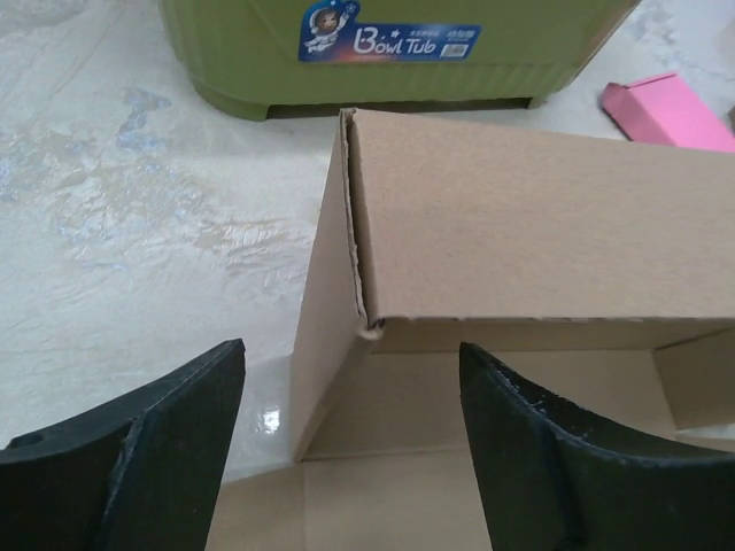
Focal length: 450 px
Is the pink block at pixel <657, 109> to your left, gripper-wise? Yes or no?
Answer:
No
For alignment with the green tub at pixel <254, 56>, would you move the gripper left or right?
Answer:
Left
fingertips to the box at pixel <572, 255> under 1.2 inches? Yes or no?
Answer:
No
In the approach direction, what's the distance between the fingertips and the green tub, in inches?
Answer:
Around 7.9 inches
